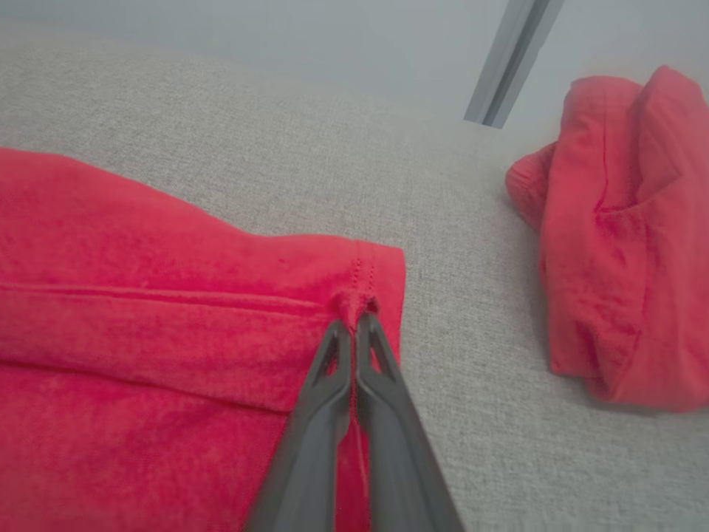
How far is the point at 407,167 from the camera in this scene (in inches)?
8.45

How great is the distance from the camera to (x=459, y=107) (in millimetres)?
574

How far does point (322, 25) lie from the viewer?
0.53m

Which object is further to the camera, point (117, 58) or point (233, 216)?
point (117, 58)

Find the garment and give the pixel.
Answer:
(98, 310)

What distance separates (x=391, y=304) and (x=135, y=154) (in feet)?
0.46

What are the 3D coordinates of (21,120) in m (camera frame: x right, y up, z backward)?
(-0.162, 0.071, -0.176)

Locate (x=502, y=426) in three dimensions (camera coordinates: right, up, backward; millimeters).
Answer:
(49, -53, -117)

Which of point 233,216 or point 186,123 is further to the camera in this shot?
point 186,123

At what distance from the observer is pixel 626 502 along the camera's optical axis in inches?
4.31

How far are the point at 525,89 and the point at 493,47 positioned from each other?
0.249 ft

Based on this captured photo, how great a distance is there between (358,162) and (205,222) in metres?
0.11

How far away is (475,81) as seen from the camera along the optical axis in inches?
21.57

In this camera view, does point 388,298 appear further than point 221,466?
Yes

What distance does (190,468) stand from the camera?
0.265 ft

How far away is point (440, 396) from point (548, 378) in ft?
0.15

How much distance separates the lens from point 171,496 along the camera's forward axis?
76 mm

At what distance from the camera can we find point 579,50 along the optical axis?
50.3 cm
